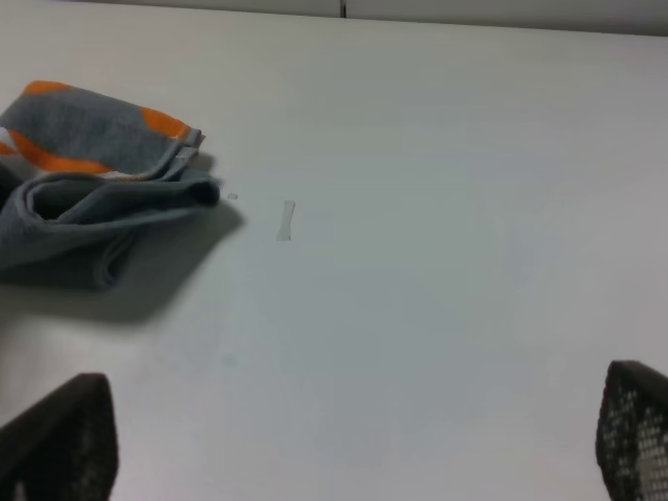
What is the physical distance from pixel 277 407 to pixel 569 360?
188 mm

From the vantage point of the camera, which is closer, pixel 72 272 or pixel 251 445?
pixel 251 445

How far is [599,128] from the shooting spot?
0.545 m

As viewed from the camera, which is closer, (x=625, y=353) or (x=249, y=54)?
(x=625, y=353)

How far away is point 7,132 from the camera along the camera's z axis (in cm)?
51.0

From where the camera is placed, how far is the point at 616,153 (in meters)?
0.526

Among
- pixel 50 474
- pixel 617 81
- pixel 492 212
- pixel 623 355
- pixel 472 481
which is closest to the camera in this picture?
pixel 50 474

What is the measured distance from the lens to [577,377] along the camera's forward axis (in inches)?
15.86

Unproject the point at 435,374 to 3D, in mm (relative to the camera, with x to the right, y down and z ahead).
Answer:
(63, 78, 405)

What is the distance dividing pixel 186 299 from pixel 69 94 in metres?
0.217

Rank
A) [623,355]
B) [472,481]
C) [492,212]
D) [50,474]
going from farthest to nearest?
1. [492,212]
2. [623,355]
3. [472,481]
4. [50,474]

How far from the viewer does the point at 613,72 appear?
59.1cm

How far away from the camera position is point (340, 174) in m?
0.513

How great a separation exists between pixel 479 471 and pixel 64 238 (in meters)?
0.292

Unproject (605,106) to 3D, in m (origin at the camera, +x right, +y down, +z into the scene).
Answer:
(0.235, -0.126, 0.562)

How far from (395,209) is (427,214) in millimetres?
25

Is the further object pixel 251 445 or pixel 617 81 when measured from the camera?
pixel 617 81

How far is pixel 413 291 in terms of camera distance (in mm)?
443

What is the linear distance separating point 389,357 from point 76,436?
332 millimetres

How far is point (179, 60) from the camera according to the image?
1.985 feet

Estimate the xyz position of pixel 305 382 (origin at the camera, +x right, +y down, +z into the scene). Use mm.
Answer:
(-20, 83, 402)

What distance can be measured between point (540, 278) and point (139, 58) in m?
0.416

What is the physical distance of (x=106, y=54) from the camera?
610 millimetres
